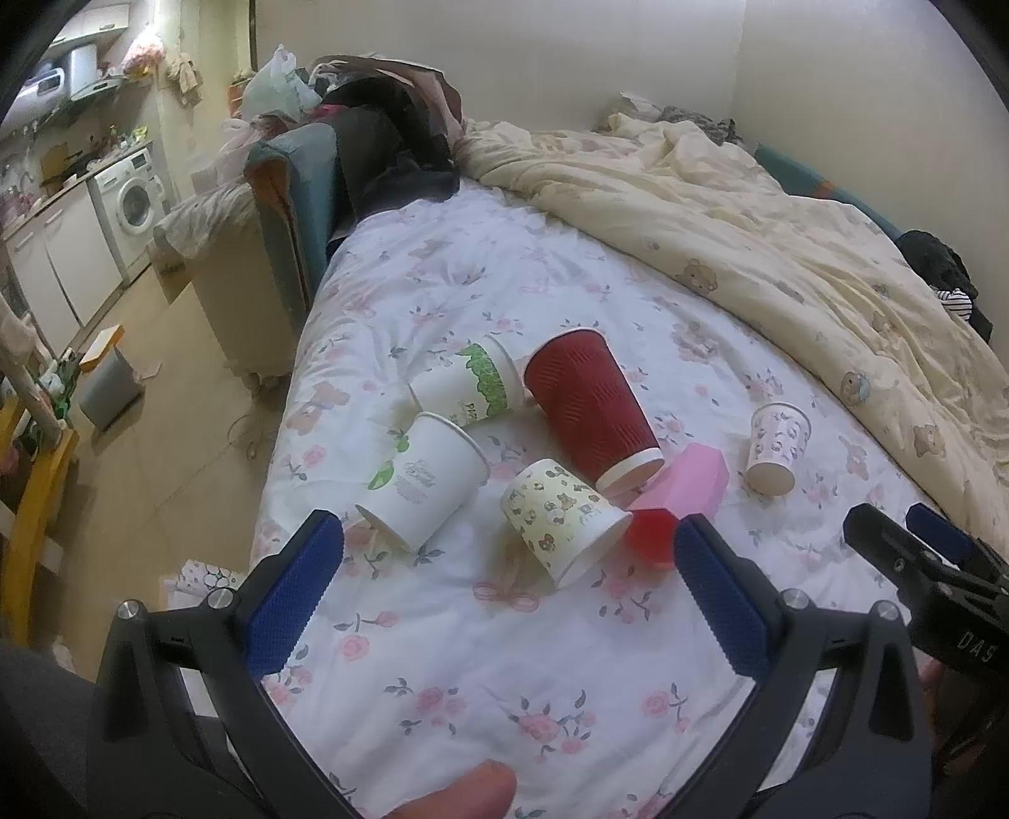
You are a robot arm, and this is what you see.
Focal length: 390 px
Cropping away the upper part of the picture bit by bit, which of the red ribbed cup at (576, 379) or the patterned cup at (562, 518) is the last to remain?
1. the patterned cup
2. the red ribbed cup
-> 1
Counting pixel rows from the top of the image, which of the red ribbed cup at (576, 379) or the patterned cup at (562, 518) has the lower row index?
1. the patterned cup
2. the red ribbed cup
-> 2
